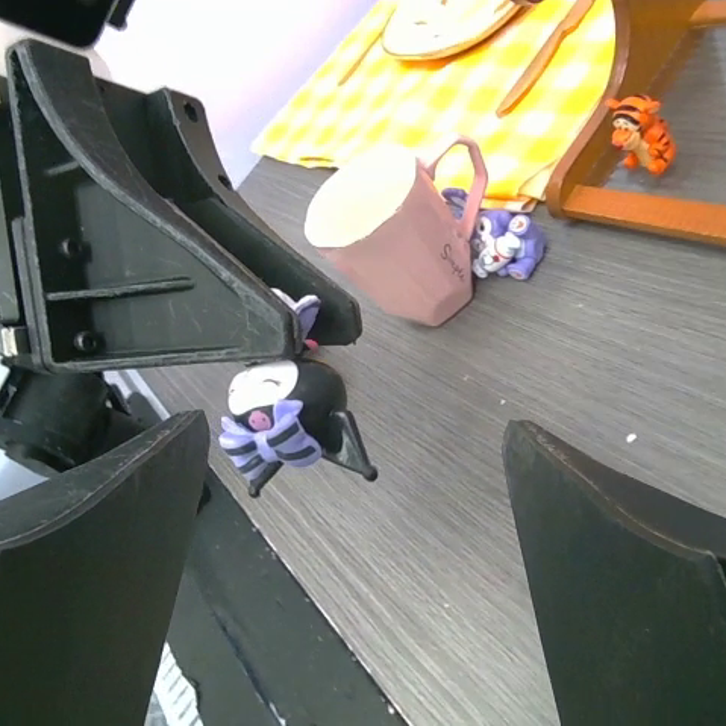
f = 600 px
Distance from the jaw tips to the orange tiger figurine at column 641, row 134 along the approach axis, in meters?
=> 0.240
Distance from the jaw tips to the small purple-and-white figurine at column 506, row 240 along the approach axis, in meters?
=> 0.225
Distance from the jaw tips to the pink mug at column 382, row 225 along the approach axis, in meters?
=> 0.196
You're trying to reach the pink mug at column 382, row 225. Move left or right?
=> right
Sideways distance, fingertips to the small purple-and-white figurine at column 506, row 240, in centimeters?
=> right: 9.5
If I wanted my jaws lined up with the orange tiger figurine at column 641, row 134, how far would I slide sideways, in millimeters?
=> right: 164
